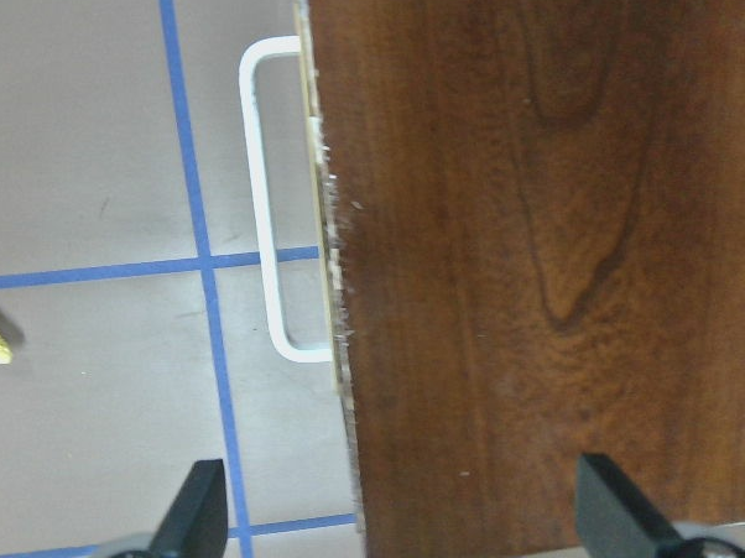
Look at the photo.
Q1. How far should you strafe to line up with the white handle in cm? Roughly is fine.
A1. I'd say 7 cm left.

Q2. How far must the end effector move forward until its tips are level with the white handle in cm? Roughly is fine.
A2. Something like 29 cm.

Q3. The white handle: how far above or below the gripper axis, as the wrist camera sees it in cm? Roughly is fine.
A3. Go 19 cm up.

